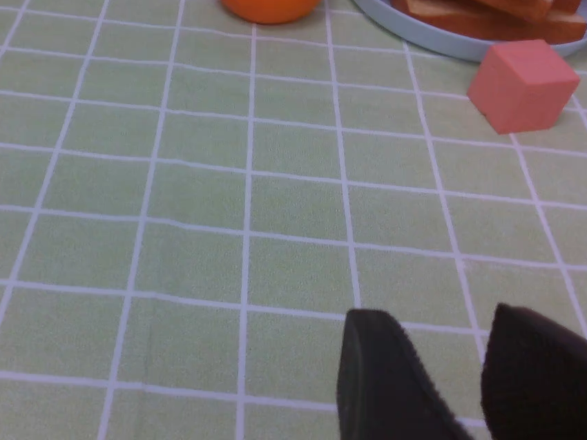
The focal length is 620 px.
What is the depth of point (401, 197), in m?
0.306
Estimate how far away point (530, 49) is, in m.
0.339
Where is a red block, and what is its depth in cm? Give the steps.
Position in the image: (523, 86)
Edges: (494, 129), (548, 44)
Size in pixels = sqrt((548 - 494)^2 + (129 - 44)^2) = 101 px
Real size: about 5.3 cm
Distance from the camera = focal length * real size / size in pixels = 620 * 5.3 / 101 = 32.5 cm
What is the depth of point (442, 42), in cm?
37.9
